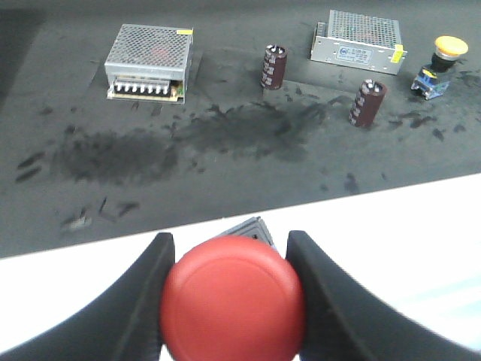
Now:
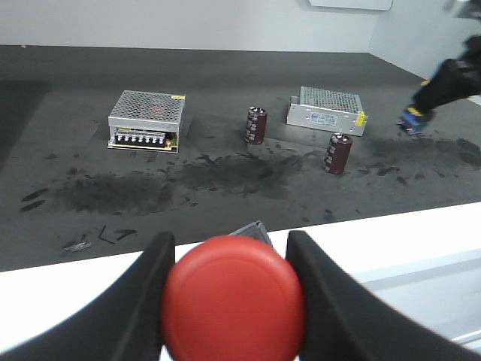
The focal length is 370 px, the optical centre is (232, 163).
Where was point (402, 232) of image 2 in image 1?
[433, 209]
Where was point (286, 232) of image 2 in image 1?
[301, 211]
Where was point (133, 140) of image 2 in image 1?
[134, 90]
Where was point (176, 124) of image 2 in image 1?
[182, 71]
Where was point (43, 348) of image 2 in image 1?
on the gripper
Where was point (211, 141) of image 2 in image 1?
[223, 86]
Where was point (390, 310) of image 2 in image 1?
on the gripper
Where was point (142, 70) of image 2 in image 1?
out of view
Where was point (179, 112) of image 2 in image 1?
[186, 53]
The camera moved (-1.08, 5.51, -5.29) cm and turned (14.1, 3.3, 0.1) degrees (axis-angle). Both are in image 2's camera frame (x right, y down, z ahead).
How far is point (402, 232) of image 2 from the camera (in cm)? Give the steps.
Match in image 1: (433, 209)
Lens distortion: small
With the camera's turn undone = (433, 209) rotated by (-14.1, -3.3, -0.1) degrees = (418, 303)
Disparity in y = 303 - 232 = 71 px
Pixels from centre = 303 - 163 = 140 px
Depth = (focal length × move down - pixels from centre × move ahead) / disparity = (370 × 5.51 - 140 × (-5.29)) / 71 = (2038.7 - (-740.6)) / 71 = 2779.3 / 71 = 39.1 cm
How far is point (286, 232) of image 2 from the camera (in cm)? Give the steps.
Match in image 1: (301, 211)
Lens distortion: small
With the camera's turn undone = (301, 211) rotated by (-14.1, -3.3, -0.1) degrees = (283, 308)
Disparity in y = 308 - 232 = 76 px
Pixels from centre = 308 - 163 = 145 px
Depth = (focal length × move down - pixels from centre × move ahead) / disparity = (370 × 5.51 - 145 × (-5.29)) / 76 = (2038.7 - (-767.05)) / 76 = 2805.75 / 76 = 36.9 cm
